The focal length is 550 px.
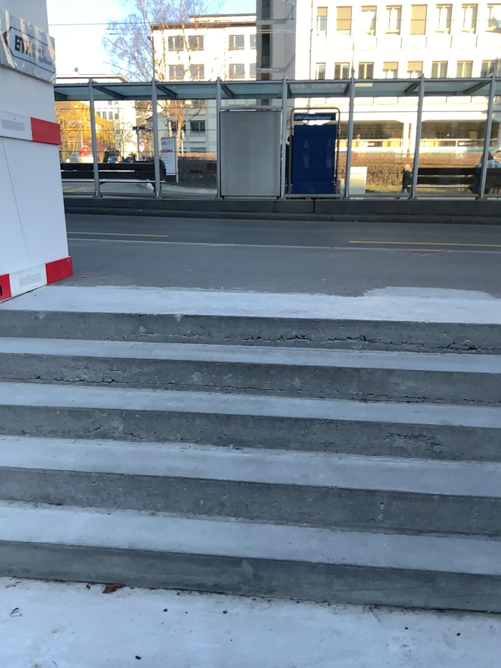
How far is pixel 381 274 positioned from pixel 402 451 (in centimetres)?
195

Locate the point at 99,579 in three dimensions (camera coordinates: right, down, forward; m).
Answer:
(-0.59, 0.99, 2.16)

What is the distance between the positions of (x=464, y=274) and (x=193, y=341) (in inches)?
95.6

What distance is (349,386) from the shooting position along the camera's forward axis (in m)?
2.72

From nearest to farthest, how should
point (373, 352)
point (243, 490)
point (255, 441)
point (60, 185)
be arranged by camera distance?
1. point (243, 490)
2. point (255, 441)
3. point (373, 352)
4. point (60, 185)

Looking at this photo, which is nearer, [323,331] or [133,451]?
[133,451]

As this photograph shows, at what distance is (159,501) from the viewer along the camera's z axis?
235cm

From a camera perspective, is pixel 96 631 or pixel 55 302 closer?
pixel 96 631

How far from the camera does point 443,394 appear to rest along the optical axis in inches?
104

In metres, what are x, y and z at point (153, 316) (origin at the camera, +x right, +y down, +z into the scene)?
(-0.54, -0.06, 3.10)

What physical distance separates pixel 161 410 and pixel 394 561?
1.21 m

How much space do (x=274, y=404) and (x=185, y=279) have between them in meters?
1.50

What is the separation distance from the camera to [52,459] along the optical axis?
8.06ft

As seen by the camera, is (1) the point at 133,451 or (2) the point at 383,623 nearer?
(2) the point at 383,623

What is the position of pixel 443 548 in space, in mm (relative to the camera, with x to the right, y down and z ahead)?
(746, 851, 2125)

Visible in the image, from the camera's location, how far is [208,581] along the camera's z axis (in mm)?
2127

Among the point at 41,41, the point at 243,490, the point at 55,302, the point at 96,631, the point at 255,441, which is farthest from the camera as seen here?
the point at 41,41

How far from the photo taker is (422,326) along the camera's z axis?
292 centimetres

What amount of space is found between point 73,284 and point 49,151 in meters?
0.88

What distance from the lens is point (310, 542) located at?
215 cm

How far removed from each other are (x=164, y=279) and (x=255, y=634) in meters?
2.41

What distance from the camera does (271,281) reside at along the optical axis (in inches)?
147

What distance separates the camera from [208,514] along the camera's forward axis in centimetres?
231
